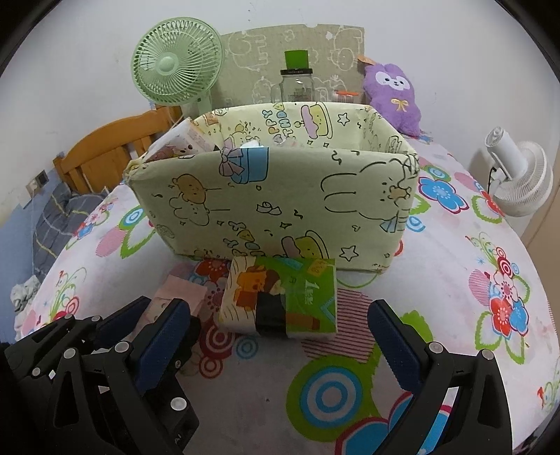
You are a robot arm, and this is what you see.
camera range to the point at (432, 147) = 35 cm
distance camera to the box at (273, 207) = 13 cm
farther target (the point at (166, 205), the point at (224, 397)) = the point at (166, 205)
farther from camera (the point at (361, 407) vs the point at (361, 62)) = the point at (361, 62)
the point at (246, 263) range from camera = 15 cm
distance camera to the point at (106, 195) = 74 cm
